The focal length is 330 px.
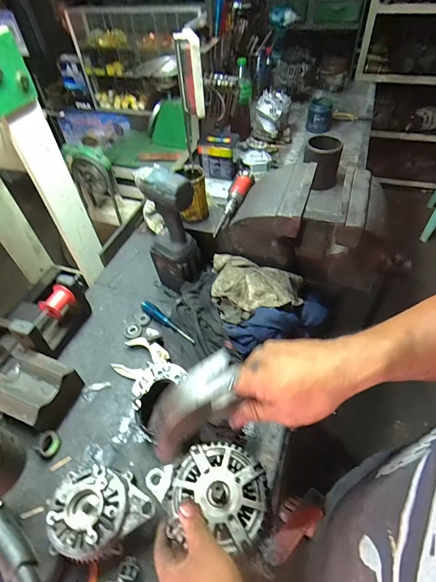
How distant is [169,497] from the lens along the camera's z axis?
42.2 cm

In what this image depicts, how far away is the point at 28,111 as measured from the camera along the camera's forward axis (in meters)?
0.72

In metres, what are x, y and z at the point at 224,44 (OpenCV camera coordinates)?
(0.022, -0.825, 1.100)

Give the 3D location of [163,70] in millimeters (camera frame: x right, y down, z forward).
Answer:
(-213, -865, 1286)

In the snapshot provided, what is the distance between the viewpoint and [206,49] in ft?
3.19

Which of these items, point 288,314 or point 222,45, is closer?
point 288,314

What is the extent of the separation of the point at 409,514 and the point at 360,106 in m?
1.99

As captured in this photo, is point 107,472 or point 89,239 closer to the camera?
point 107,472

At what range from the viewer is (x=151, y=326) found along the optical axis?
30.84 inches

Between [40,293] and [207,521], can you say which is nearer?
[207,521]

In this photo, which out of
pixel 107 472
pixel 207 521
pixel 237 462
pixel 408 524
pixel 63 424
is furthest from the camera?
pixel 63 424

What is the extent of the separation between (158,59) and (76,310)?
1069mm

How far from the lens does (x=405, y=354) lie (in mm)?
333

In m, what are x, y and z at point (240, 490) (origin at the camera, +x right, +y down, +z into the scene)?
(0.028, 0.254, 0.417)

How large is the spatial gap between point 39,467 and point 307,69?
159.6cm

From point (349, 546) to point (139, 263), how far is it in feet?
2.67

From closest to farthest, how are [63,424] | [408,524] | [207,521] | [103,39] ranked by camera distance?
[408,524], [207,521], [63,424], [103,39]

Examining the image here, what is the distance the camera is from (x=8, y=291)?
46.51 inches

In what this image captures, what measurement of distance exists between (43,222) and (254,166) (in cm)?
76.7

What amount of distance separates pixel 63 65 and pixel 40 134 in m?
1.01

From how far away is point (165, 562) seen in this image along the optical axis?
0.39 m

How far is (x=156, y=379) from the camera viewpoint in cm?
58.5

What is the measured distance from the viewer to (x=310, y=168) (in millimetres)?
709
